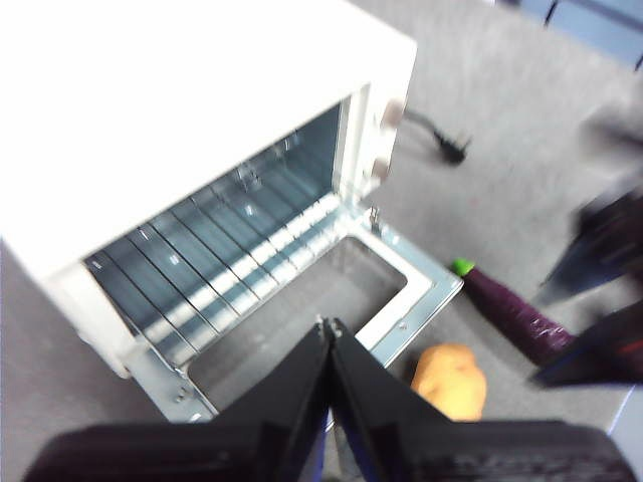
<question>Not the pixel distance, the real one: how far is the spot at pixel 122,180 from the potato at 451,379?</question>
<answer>Around 30.7 cm, point to point.</answer>
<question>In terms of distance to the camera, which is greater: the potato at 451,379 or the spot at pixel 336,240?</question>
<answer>the spot at pixel 336,240</answer>
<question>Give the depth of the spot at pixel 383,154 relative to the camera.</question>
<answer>The camera is 50.4 cm from the spot at pixel 383,154.</answer>
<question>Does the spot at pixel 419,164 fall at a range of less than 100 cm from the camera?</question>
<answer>Yes.</answer>
